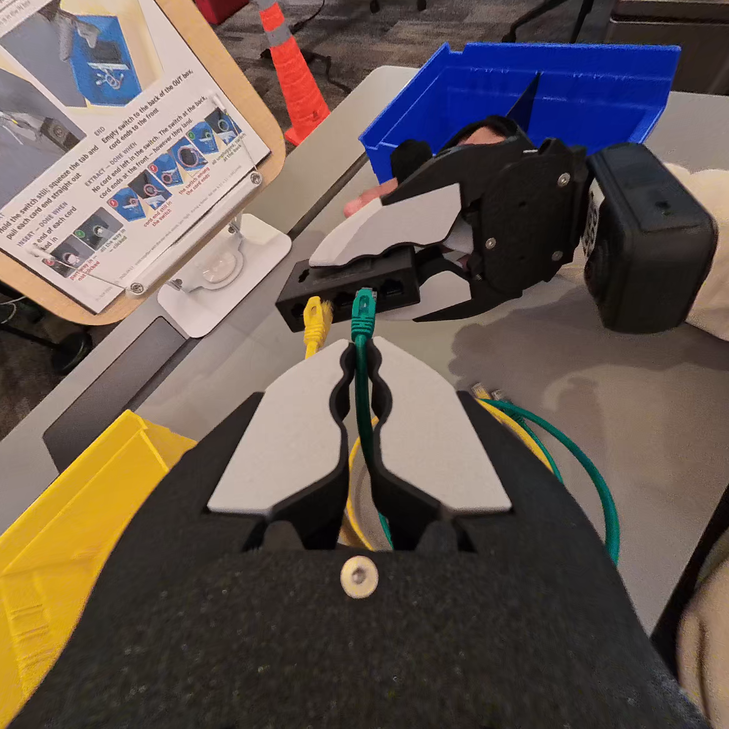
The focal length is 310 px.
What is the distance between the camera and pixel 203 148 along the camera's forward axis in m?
0.354

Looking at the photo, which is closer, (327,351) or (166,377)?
(327,351)

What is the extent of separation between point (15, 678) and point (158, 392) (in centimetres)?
29.7

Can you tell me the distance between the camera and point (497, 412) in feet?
0.986

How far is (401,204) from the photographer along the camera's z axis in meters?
0.162

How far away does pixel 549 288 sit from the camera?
359 millimetres

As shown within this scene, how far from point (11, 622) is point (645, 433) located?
60.9 centimetres

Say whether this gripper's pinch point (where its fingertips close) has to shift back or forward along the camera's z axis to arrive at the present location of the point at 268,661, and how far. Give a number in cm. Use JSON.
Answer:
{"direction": "back", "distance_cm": 10.2}

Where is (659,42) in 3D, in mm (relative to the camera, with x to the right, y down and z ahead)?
(960, -1048, 995)

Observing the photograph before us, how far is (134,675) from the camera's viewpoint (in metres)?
0.040

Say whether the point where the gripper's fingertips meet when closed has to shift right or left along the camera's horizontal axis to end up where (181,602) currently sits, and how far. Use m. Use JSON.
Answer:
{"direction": "left", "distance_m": 0.026}

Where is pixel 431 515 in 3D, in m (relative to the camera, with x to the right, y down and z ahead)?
(0.014, 0.032, 0.064)

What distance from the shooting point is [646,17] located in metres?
0.973

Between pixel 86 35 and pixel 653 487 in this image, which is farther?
pixel 86 35

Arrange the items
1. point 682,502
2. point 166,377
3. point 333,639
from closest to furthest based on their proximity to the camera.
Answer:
point 333,639, point 682,502, point 166,377

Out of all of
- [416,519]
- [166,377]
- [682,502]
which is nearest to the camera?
[416,519]

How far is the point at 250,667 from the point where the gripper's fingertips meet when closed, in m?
0.115

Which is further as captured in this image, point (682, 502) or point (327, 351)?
point (682, 502)

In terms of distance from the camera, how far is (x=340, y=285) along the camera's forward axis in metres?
0.170

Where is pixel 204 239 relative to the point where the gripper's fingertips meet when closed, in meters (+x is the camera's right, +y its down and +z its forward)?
(-0.199, -0.147, 0.241)

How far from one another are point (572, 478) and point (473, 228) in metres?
0.245

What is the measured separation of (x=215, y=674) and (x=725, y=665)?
0.410m

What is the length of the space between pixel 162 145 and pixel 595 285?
1.417 feet

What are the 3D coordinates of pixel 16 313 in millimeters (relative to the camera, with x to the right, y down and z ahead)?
(-2175, -316, 1910)

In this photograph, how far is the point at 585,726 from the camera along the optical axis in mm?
36

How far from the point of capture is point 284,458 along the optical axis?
74 mm

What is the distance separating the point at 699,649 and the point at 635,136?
1.659ft
